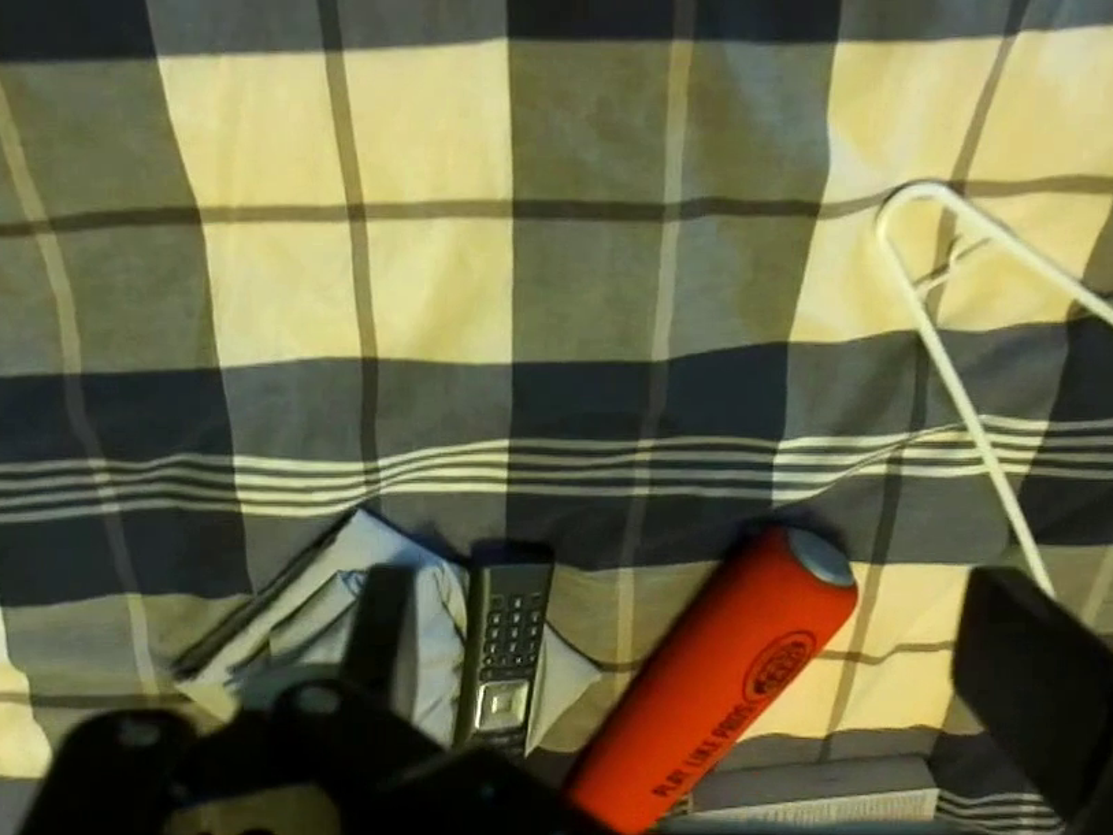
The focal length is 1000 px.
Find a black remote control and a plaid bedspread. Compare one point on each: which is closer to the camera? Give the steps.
Black remote control: at (512, 570), depth ~ 60.2 cm
Plaid bedspread: at (117, 282), depth ~ 51.2 cm
Compare the depths: 51.2 < 60.2
Answer: plaid bedspread
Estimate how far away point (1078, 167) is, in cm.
49.3
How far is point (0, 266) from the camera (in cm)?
50.6
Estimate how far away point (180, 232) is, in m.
0.500
